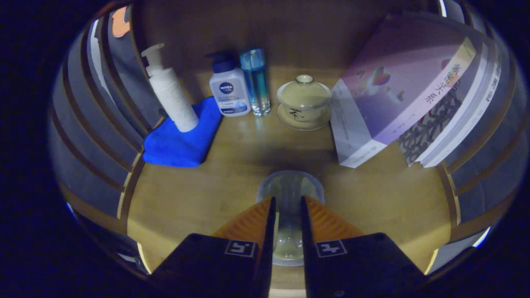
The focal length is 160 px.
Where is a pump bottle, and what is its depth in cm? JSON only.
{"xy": [228, 87], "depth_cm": 23.0}
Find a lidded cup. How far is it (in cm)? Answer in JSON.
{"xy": [305, 95], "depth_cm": 22.0}
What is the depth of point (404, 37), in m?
0.120
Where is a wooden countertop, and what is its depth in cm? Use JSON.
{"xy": [188, 192], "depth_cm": 17.8}
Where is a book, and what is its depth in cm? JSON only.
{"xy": [396, 86], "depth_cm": 13.6}
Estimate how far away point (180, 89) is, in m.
0.206
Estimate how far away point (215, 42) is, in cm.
19.6
